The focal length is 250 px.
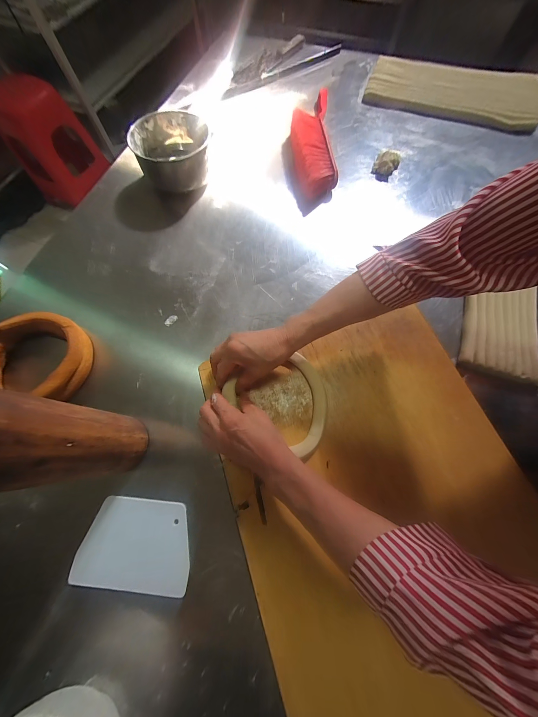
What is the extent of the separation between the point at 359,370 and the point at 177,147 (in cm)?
64.8

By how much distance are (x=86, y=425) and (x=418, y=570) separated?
32.8 cm

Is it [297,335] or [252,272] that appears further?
[252,272]

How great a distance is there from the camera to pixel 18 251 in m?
1.59

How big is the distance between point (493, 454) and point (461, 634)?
285mm

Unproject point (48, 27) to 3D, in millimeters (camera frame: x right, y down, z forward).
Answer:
(-1132, -1699, 1258)

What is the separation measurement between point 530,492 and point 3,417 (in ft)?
1.96

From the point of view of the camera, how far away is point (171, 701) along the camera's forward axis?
0.925ft

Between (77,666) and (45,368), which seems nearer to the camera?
(77,666)

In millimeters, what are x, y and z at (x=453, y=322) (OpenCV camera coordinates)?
(327, -64, 435)

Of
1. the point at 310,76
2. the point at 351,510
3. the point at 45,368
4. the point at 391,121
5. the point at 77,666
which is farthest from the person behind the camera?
the point at 310,76

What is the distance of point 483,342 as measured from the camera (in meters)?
0.41

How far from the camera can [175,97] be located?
725 mm

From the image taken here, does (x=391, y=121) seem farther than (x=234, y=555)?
Yes

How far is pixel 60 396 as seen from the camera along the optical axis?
384 mm

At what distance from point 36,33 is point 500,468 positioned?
8.399 feet

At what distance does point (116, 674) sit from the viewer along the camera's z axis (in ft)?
0.98

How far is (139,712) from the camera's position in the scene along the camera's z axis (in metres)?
0.28

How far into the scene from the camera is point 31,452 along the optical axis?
19.3 cm

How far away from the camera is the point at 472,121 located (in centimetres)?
65.7

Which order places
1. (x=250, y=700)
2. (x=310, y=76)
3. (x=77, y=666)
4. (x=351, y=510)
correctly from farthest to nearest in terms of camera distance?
(x=310, y=76)
(x=77, y=666)
(x=250, y=700)
(x=351, y=510)

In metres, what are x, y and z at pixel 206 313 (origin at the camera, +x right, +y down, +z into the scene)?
(-0.115, -0.083, 0.449)

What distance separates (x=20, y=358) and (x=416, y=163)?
0.94 metres
